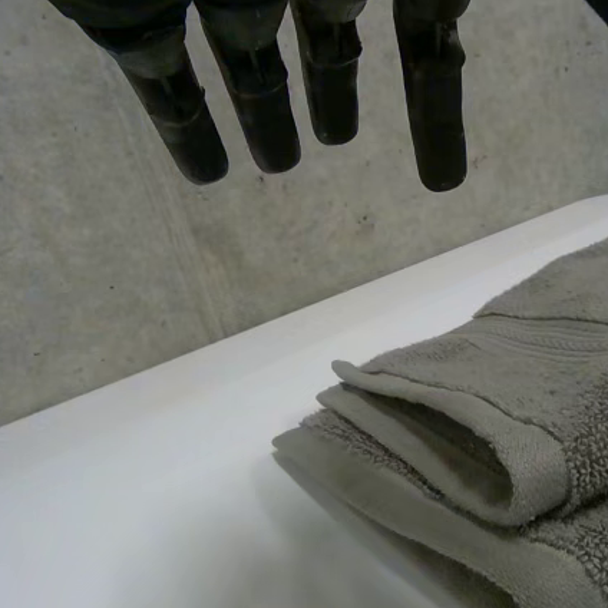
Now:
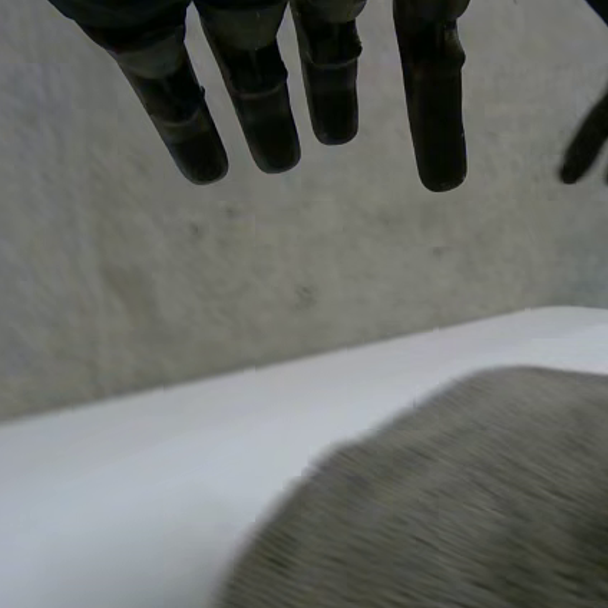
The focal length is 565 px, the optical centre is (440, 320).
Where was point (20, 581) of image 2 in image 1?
[230, 457]
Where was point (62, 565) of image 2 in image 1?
[254, 444]
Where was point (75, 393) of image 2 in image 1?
[193, 338]
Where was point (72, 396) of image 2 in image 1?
[191, 341]
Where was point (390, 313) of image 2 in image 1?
[442, 227]
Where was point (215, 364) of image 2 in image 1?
[300, 297]
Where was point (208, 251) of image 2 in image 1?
[274, 196]
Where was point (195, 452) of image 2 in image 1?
[316, 361]
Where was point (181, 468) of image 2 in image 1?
[310, 373]
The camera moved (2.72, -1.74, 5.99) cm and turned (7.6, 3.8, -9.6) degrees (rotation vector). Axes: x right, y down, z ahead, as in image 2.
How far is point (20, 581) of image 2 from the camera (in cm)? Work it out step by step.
Match in image 1: (230, 457)
Lens distortion: small
Corrected for the turn = (230, 457) rotated by (-7.6, -3.8, 9.6) degrees = (149, 501)
Shift in x = 149 - 20 = 129 px
Pixels from centre = 149 - 440 = -291 px
Depth = (focal length * move right - pixels from centre * move ahead) / shift = (565 * 2.72 - (-291) * 5.99) / 129 = (1536.8 - (-1743.09)) / 129 = 3279.89 / 129 = 25.4 cm
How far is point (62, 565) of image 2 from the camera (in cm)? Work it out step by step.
Match in image 1: (254, 444)
Lens distortion: small
Corrected for the turn = (254, 444) rotated by (-7.6, -3.8, 9.6) degrees = (178, 491)
Shift in x = 178 - 62 = 116 px
Pixels from centre = 178 - 440 = -262 px
Depth = (focal length * move right - pixels from centre * move ahead) / shift = (565 * 2.72 - (-262) * 5.99) / 116 = (1536.8 - (-1569.38)) / 116 = 3106.18 / 116 = 26.8 cm
